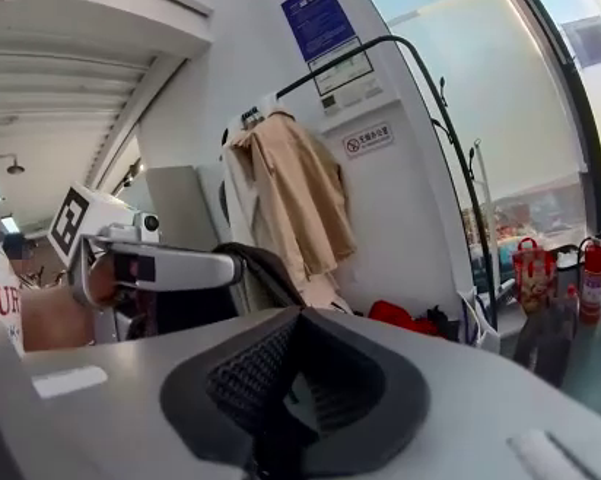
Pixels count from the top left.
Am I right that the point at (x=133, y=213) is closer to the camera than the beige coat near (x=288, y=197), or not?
yes
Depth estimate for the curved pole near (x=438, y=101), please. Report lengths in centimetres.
approx. 61.5 cm
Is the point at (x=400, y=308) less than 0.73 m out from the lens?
no
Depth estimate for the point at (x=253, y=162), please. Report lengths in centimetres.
approx. 86.0 cm
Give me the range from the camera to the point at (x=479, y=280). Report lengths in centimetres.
approx. 114.4 cm
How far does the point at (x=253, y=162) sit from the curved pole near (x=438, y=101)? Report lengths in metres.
approx. 0.766 m
